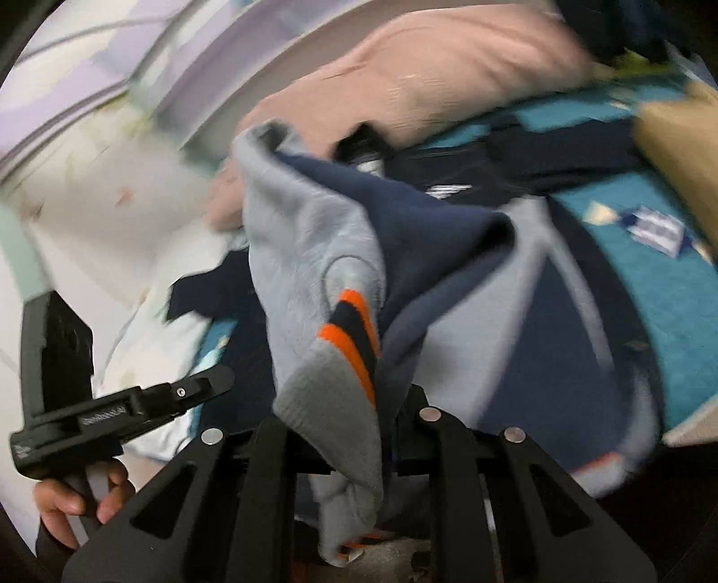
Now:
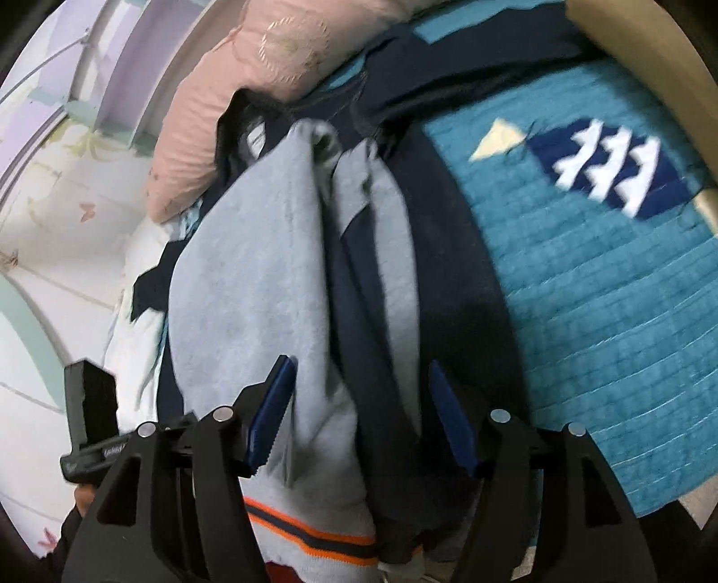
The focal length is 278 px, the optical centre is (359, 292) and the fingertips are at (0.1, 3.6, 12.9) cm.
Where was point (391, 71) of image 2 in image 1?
[520, 151]
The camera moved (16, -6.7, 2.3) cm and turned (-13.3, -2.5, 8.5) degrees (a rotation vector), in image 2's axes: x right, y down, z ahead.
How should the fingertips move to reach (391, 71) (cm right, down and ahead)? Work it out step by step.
Same point in image 1: (520, 151)
Lens distortion: too large to triangulate
Depth by eye ≈ 19.8 cm
Right of the camera ≈ 2.9 cm
Down from the camera ≈ -20.8 cm
Offset = (right, down, depth) − fingertips = (2.9, -20.8, 19.8) − (0.1, 3.6, 12.9) = (2.8, -24.4, 6.9) cm
Would closing now pinch that exact spot? no
